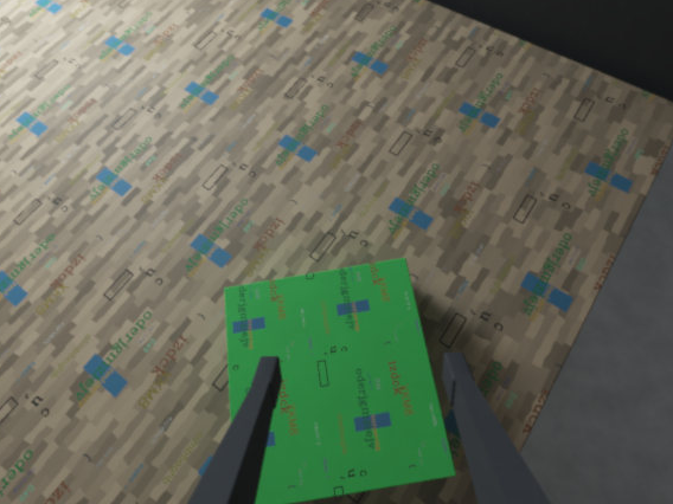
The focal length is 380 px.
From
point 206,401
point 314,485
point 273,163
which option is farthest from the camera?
point 273,163

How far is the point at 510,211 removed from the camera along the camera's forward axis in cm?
42.2

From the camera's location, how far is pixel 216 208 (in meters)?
0.448

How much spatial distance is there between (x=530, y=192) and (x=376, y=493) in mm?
348

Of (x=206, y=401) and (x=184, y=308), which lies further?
(x=184, y=308)

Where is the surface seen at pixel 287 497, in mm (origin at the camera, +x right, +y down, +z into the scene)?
(-38, 186, 291)

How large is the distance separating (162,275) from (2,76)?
41.1 cm

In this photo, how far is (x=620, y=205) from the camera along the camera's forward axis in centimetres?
41.5

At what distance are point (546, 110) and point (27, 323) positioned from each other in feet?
2.111

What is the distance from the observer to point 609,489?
93.1 centimetres

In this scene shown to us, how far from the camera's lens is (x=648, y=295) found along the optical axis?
1.081m

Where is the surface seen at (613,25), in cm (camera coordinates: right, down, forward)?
(32.6, -26.8, 44.3)

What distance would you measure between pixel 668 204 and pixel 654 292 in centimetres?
30.6

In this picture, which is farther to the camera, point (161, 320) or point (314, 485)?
point (161, 320)

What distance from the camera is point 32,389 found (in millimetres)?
391

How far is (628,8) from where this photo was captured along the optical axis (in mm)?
421

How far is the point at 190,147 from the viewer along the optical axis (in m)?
0.481

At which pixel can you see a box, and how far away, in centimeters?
[339, 382], 31.7 centimeters
